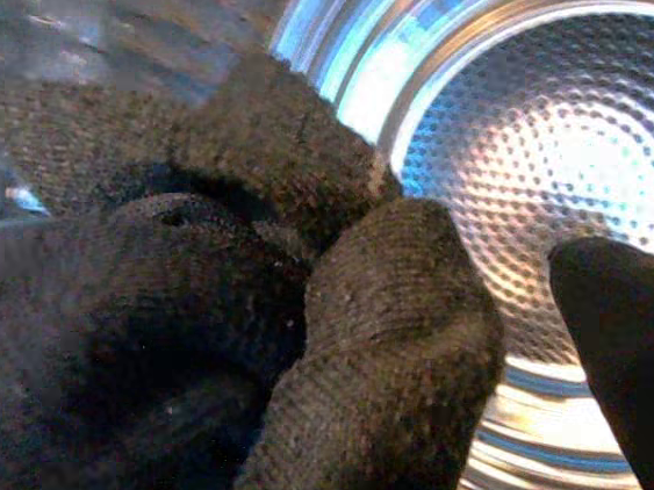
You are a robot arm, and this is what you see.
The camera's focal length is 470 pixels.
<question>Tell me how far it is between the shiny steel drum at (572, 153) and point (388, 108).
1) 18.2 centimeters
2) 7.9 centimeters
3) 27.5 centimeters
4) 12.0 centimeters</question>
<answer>1</answer>
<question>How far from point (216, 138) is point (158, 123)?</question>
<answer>0.8 centimeters</answer>
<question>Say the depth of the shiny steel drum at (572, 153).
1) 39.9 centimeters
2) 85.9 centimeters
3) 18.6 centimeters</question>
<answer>1</answer>
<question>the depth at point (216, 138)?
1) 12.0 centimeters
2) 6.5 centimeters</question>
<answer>2</answer>
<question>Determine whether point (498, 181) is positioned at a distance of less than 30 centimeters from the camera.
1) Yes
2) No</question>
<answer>2</answer>
